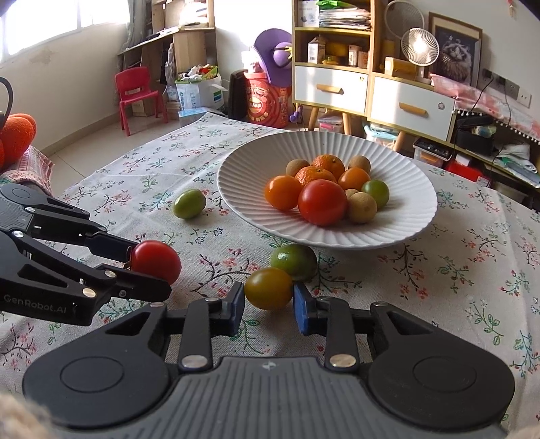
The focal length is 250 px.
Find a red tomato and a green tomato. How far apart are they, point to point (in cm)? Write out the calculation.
Red tomato: at (323, 200), depth ≈ 18.3 cm
Green tomato: at (190, 203), depth ≈ 23.3 cm
Offset in the image plane ≈ 11.6 cm
Depth offset = 23.3 − 18.3 = 5.0 cm
Straight-line distance = √(offset in the image plane² + depth offset²) = √(11.6² + 5.0²) = 12.6 cm
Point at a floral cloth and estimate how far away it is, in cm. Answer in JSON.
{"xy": [469, 275], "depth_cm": 16.7}
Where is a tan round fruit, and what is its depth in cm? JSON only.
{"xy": [362, 205], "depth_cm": 18.7}
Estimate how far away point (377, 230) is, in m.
0.180
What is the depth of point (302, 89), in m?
1.063
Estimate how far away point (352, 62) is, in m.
0.956
